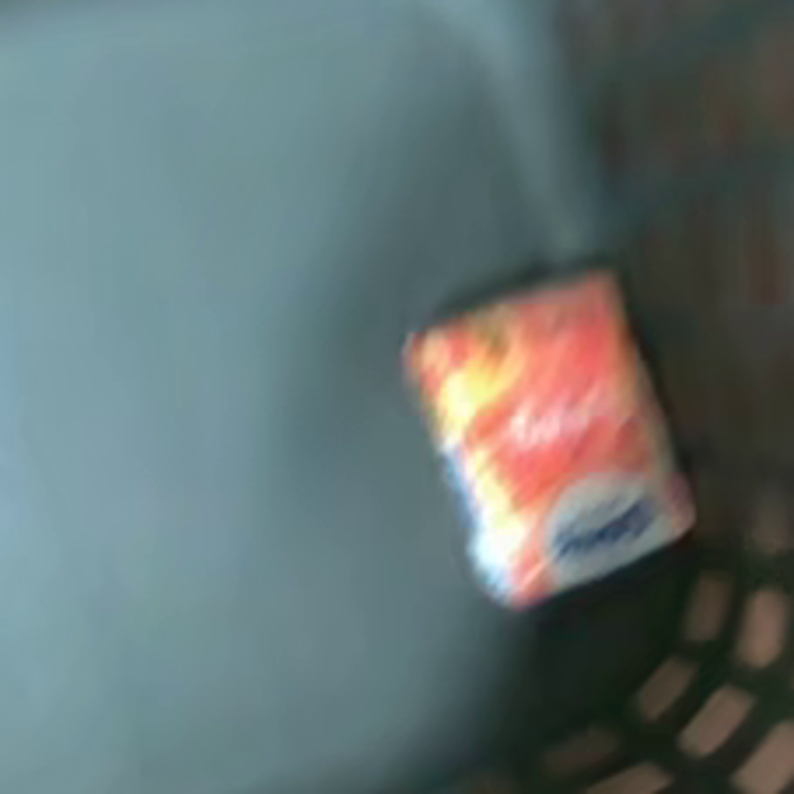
Width across the orange packet, please. Tell me briefly.
Answer: Something like 5.9 centimetres.
Please tell me the depth of the orange packet as seen from the camera. Tell me briefly.
Answer: The camera is 29.4 centimetres from the orange packet.
